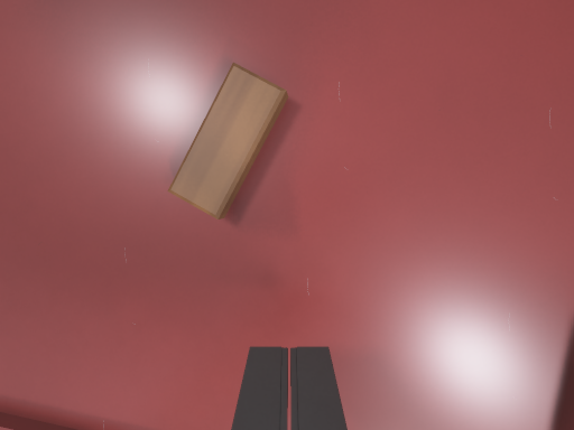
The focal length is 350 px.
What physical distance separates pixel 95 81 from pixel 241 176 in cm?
7.0

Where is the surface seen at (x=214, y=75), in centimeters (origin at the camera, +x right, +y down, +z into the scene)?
(-2.7, -5.2, 13.0)

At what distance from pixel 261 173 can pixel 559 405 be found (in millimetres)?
134

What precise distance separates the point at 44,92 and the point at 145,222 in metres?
0.064

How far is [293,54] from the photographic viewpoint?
12.6cm

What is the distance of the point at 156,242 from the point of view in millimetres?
135

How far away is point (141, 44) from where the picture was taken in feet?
0.432

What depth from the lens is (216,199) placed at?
12.1 cm

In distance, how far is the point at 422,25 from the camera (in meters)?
0.121

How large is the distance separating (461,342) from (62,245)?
0.511ft

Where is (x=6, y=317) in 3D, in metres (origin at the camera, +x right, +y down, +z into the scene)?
(-0.115, 0.042, 0.143)

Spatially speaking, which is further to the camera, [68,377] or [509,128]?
[68,377]

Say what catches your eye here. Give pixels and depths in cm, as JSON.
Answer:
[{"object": "tray", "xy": [325, 230], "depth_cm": 12.8}, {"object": "block", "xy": [228, 141], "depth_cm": 12.0}]

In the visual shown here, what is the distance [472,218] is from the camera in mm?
123

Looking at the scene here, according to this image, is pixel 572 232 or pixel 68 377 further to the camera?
pixel 68 377

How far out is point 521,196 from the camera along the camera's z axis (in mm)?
121

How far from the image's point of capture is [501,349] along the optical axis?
12.4 cm
